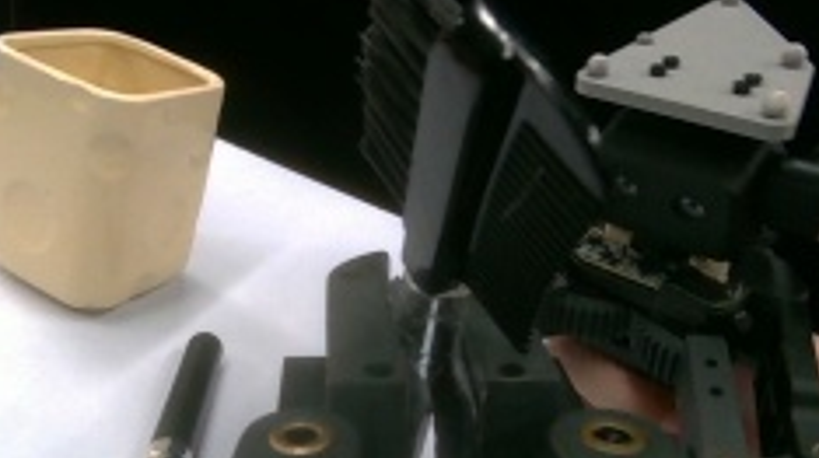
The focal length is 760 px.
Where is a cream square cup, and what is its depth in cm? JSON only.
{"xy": [99, 166], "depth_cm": 31.1}
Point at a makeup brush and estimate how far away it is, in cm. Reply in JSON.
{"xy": [173, 435], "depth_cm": 27.9}
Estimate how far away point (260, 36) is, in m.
1.16
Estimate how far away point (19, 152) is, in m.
0.32
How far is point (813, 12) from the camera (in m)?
0.88
